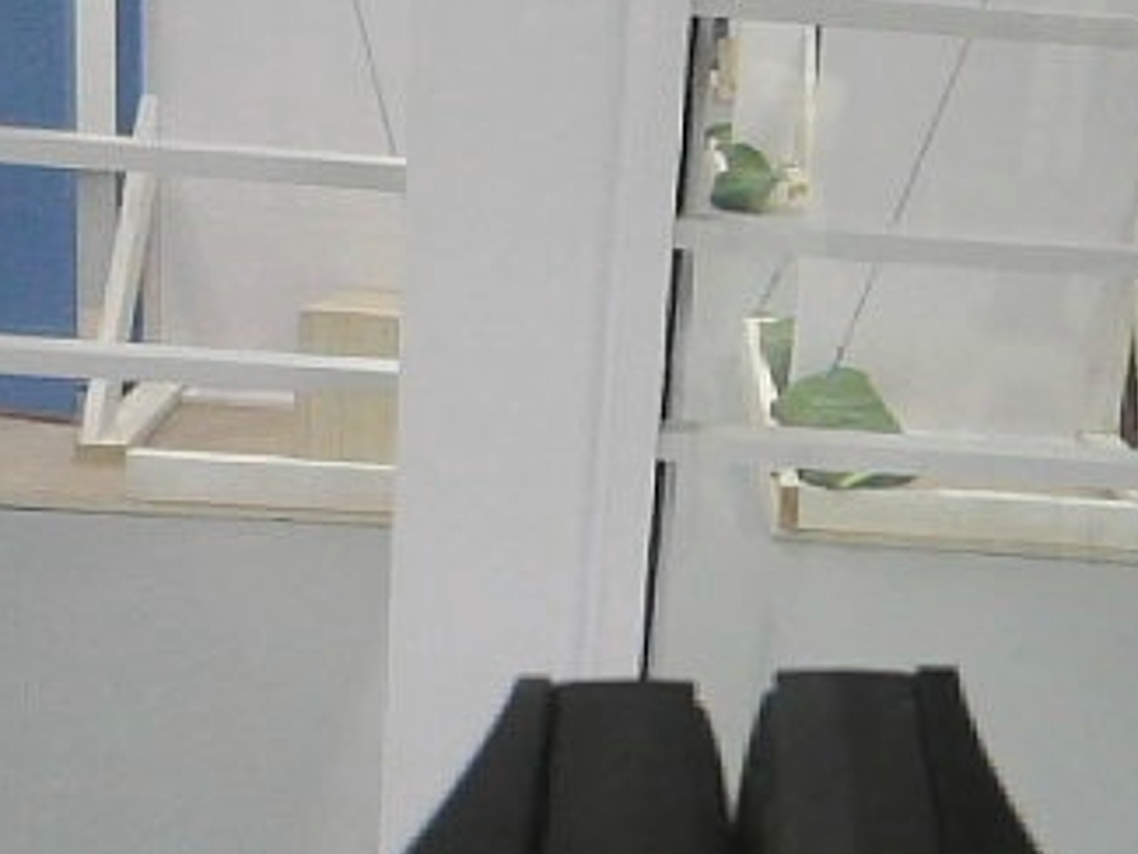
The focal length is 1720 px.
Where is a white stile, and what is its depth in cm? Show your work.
Position in the image: (544, 187)
Opposite edges: (409, 215), (671, 228)
Size in the image = √((671 - 409)² + (228 - 215)²) = 262 px
Physical size ≈ 7.2 cm
Distance = focal length × physical size / size in the image = 1720 × 7.2 / 262 = 47.3 cm
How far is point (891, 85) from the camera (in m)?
0.521
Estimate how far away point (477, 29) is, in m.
0.462
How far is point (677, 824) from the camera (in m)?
0.096
